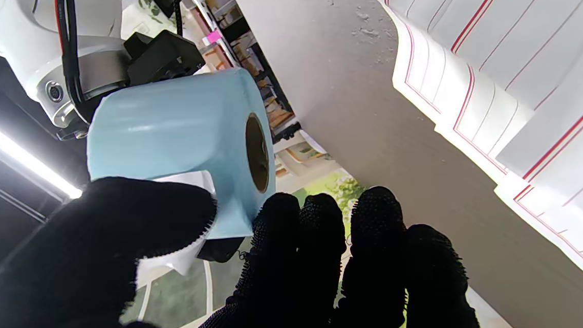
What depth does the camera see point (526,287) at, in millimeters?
About 284 mm.

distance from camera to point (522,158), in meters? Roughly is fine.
Approximately 0.14 m.

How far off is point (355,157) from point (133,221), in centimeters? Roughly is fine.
My estimate is 56 cm.

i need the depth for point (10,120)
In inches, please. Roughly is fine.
The depth is 106 in.

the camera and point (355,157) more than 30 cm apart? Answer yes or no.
Yes.

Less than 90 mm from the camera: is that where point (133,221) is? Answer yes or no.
Yes.

